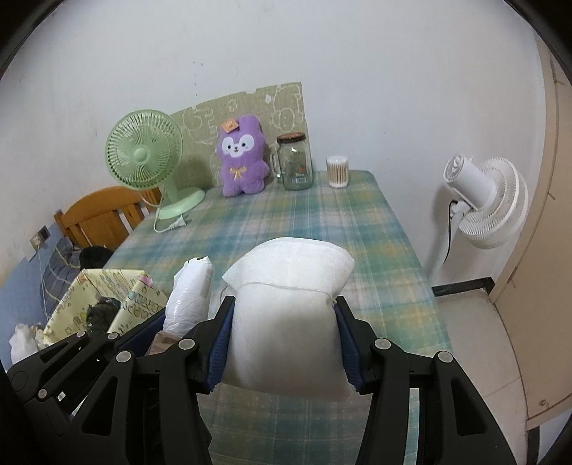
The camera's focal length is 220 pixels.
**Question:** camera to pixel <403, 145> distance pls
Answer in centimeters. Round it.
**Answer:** 55 cm

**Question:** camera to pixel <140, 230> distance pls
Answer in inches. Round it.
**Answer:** 22 in

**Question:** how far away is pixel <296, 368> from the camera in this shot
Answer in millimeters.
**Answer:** 85 mm

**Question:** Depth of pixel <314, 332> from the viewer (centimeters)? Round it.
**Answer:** 9 cm

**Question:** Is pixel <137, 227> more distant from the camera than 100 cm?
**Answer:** No

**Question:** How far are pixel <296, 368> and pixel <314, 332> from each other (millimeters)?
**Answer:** 18 mm

